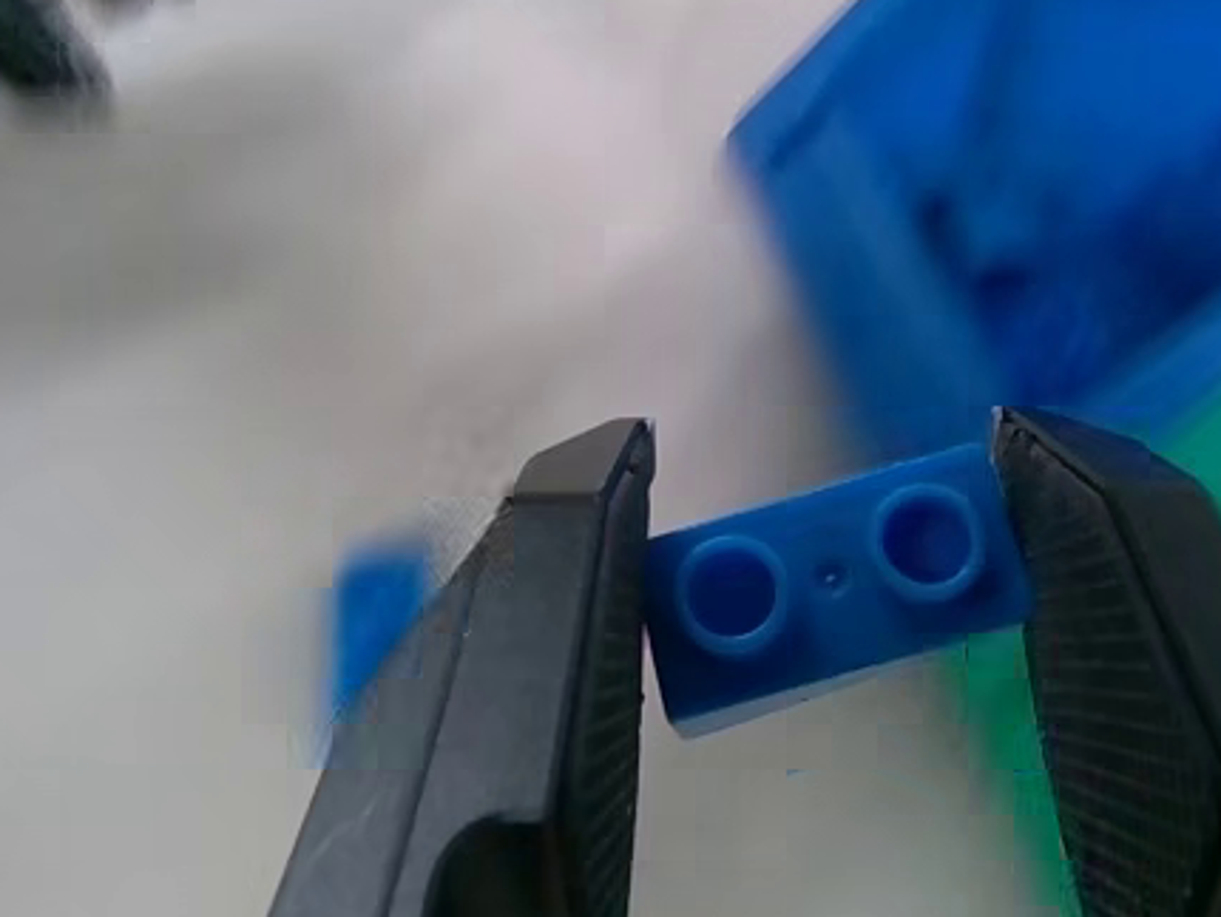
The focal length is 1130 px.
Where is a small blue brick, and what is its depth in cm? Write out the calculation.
Pixel: (776, 603)
Endpoints: (801, 494), (856, 676)
Apparent span = √((856 − 801)² + (676 − 494)²) = 190 px
Real span ≈ 1.5 cm
Depth = focal length × real span / apparent span = 1130 × 1.5 / 190 = 8.9 cm
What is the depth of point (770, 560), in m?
0.090
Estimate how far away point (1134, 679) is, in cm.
6.6
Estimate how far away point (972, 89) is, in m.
0.242
